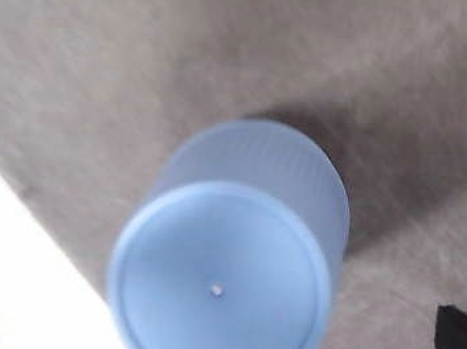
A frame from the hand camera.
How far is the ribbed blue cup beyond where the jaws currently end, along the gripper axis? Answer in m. 0.028 meters
